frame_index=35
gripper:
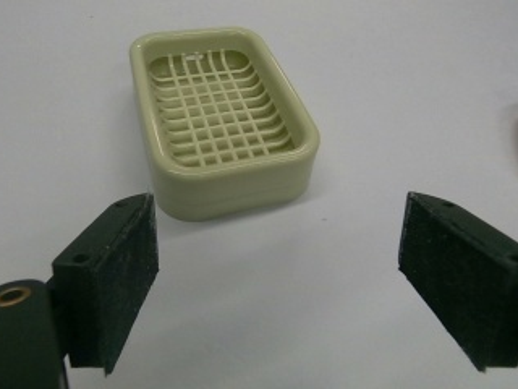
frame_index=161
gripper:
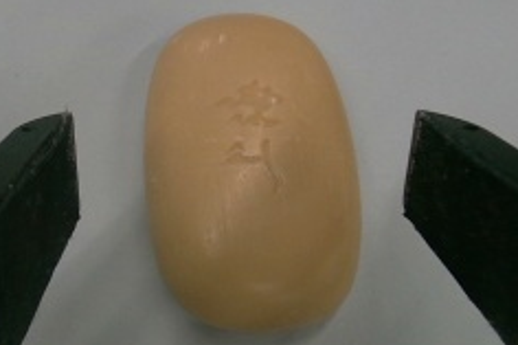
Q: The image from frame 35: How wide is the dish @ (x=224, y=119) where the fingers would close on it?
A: 8.4 cm
